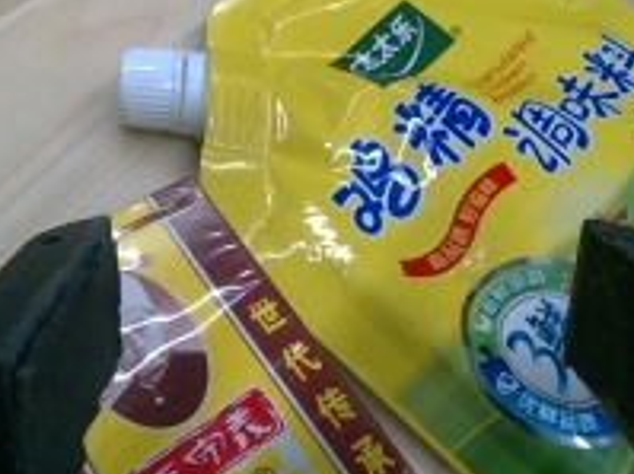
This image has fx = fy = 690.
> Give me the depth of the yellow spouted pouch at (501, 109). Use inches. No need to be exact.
7 in
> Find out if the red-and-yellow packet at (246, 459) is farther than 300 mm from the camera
No
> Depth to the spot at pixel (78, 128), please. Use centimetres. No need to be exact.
17 cm
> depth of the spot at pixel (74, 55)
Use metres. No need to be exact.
0.18 m
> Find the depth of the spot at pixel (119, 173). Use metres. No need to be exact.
0.17 m
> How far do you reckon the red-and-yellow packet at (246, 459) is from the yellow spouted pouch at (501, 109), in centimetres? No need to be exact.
11 cm
